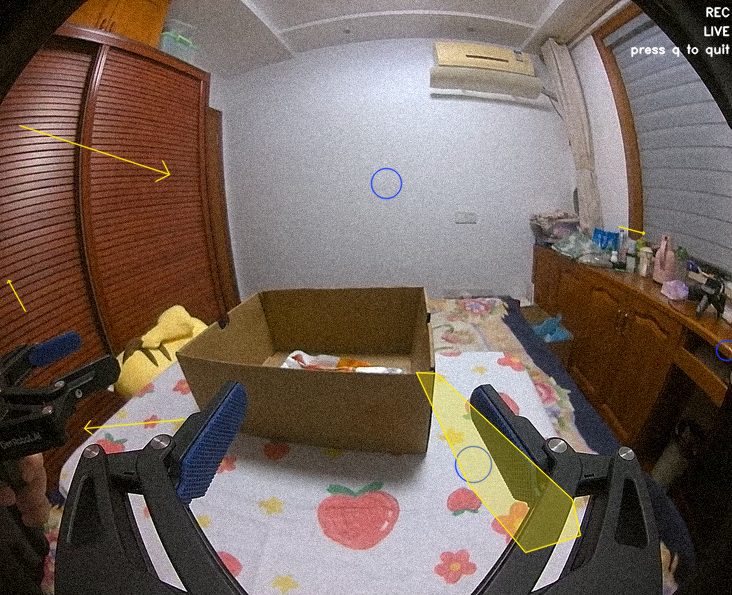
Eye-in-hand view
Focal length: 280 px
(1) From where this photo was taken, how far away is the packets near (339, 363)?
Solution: approx. 0.44 m
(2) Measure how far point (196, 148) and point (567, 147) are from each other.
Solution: approx. 2.60 m
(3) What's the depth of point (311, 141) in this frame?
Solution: approx. 1.92 m
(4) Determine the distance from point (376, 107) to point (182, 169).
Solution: approx. 1.49 m
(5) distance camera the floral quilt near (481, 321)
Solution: approx. 1.25 m
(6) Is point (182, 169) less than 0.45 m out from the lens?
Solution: no
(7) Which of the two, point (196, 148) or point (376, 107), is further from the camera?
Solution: point (376, 107)
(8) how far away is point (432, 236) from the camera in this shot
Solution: approx. 2.05 m
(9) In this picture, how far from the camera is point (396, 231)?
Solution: approx. 2.08 m
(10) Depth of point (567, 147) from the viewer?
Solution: approx. 1.57 m
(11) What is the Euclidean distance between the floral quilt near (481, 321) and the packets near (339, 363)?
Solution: approx. 1.02 m
